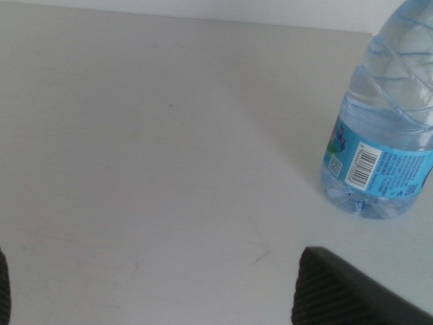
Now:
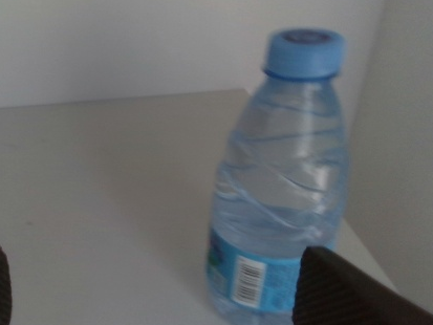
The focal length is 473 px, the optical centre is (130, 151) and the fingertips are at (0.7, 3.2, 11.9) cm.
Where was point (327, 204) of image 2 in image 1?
out of view
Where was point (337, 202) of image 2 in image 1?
out of view
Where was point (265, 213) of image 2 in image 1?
[392, 106]
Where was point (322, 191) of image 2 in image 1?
out of view
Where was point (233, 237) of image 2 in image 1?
[358, 126]
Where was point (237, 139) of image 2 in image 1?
[376, 44]
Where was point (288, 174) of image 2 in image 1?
[419, 74]
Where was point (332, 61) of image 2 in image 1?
out of view
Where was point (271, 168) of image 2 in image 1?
[404, 66]
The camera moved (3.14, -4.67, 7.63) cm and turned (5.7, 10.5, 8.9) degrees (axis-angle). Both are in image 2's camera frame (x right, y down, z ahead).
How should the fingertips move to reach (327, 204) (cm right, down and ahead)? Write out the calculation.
In image 1: out of view, so can't triangulate
Estimated depth: about 23.3 cm
Right of the camera = (x - centre x) * depth / focal length = (327 - 130) * 23.3 / 473 = 9.7 cm
Down from the camera = (y - centre y) * depth / focal length = (204 - 151) * 23.3 / 473 = 2.6 cm
From the fingertips = (right, down, depth) - fingertips = (9.7, 2.6, 23.3) - (0.7, 3.2, 11.9) = (9.0, -0.6, 11.4) cm
Would the fingertips close on that exact spot? no
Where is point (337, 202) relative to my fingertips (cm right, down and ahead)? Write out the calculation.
In image 1: out of view, so can't triangulate
Estimated depth: about 23.8 cm
Right of the camera = (x - centre x) * depth / focal length = (337 - 130) * 23.8 / 473 = 10.4 cm
Down from the camera = (y - centre y) * depth / focal length = (202 - 151) * 23.8 / 473 = 2.6 cm
From the fingertips = (right, down, depth) - fingertips = (10.4, 2.6, 23.8) - (0.7, 3.2, 11.9) = (9.7, -0.6, 11.9) cm
Would the fingertips close on that exact spot? no
